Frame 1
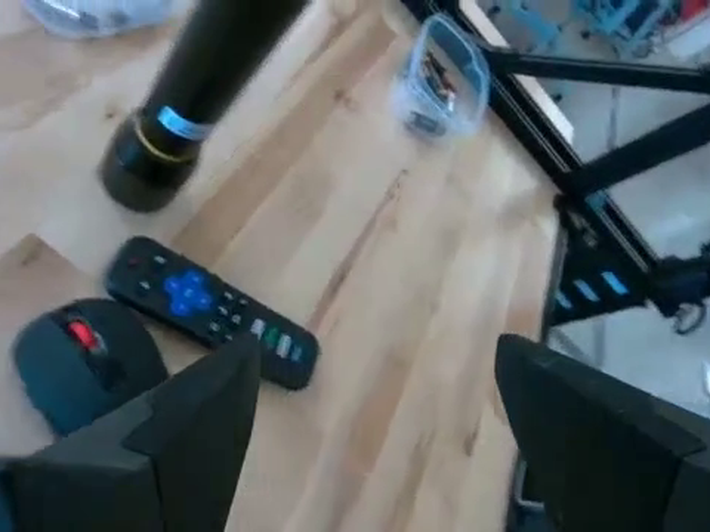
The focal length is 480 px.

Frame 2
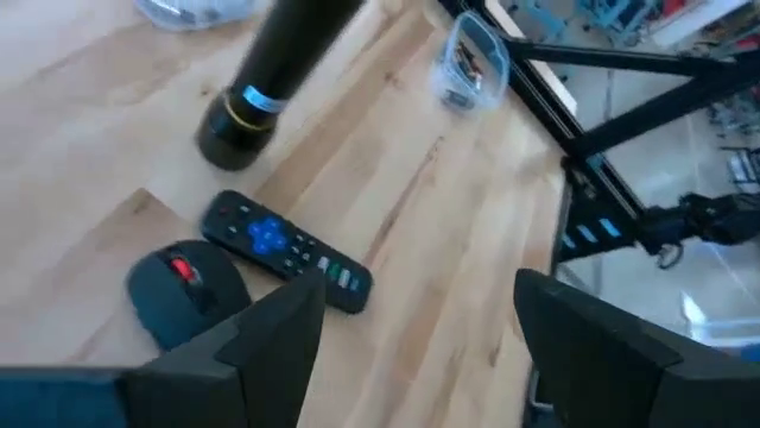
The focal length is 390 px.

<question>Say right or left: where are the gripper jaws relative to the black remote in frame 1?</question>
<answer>right</answer>
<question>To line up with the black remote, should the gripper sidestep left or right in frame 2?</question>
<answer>left</answer>
